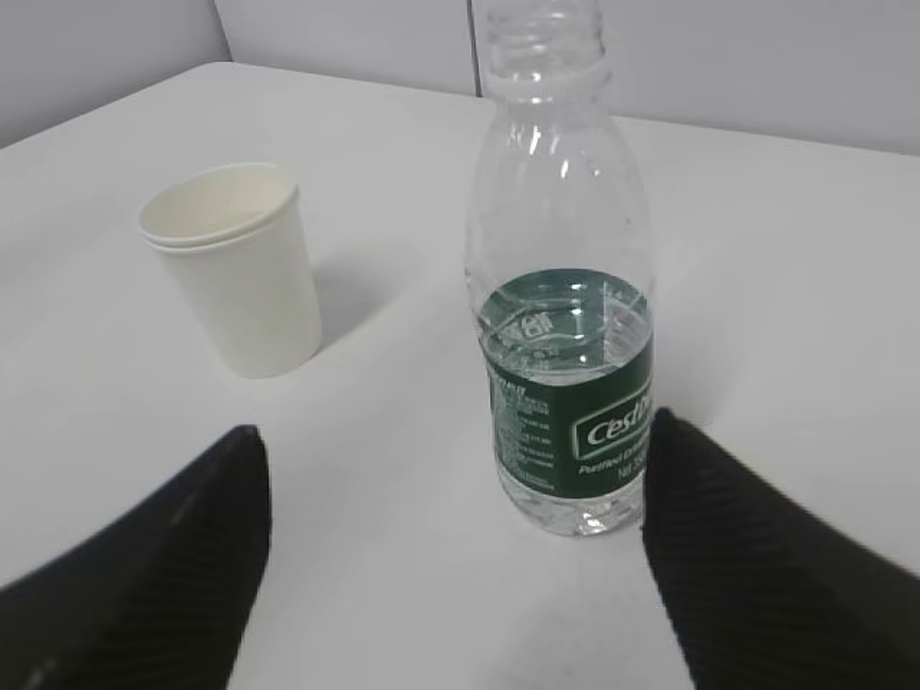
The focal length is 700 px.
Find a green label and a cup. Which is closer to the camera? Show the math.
Green label: pixel (569, 439), depth ≈ 22.1 cm
Cup: pixel (206, 247), depth ≈ 29.8 cm
Compare the depths: 22.1 < 29.8
Answer: green label
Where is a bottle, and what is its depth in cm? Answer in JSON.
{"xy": [561, 247], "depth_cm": 19.3}
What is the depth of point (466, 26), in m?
0.619
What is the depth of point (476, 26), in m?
0.611
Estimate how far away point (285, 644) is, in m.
0.242
